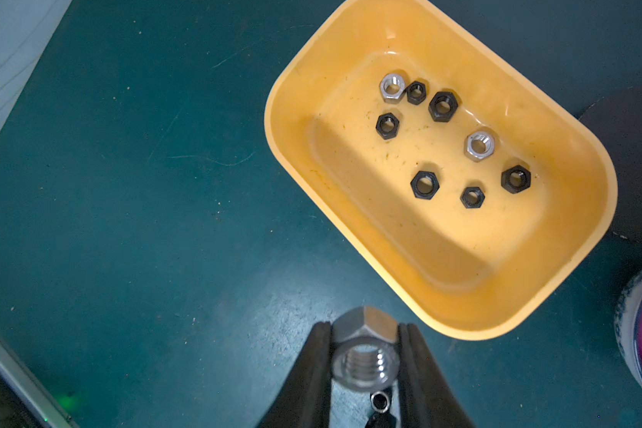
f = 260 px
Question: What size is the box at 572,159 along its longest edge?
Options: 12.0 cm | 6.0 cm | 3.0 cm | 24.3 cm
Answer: 24.3 cm

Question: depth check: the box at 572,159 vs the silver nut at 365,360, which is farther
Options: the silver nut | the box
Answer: the box

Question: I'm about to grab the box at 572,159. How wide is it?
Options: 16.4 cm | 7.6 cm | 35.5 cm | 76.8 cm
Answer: 16.4 cm

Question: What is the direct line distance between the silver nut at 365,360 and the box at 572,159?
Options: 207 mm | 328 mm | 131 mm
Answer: 207 mm

